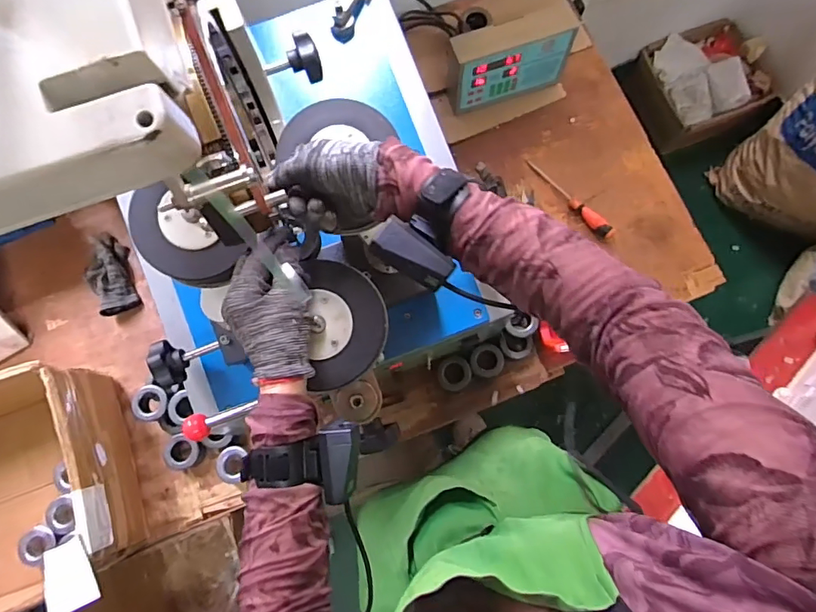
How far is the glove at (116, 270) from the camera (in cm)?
91.7
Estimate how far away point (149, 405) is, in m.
0.82
